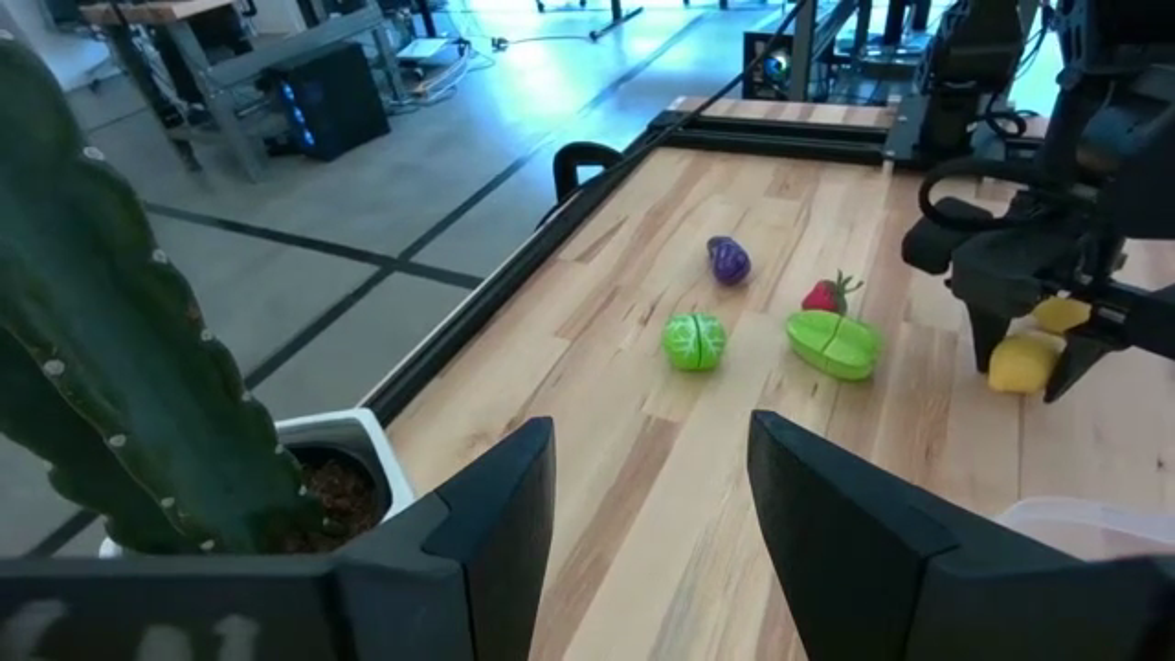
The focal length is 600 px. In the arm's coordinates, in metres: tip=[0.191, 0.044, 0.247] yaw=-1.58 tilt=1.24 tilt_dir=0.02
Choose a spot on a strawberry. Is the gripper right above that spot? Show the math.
Strawberry: at (827, 296)
Going straight down, the gripper lands: below the picture
Gap right in the picture ≈ 0.171 m
Gap up in the picture ≈ 0.348 m
Picture right, in the arm's axes = (cos(yaw), sin(yaw)) = (cos(-1.58), sin(-1.58)) = (-0.009, -1.000)
Picture up, in the arm's axes = (-sin(yaw), cos(yaw)) = (1.000, -0.009)
Move = gap right × picture right + gap up × picture up = 0.171 × (-0.009, -1.000) + 0.348 × (1.000, -0.009) = (0.346, -0.174) m
Target = tip + move = (0.191, 0.044) + (0.346, -0.174) = (0.537, -0.130) m
Length of the move = √(0.346² + (-0.174)²) = 0.387 m
Lined up (within 0.02 m)? 0.387 ≥ 0.02, so no
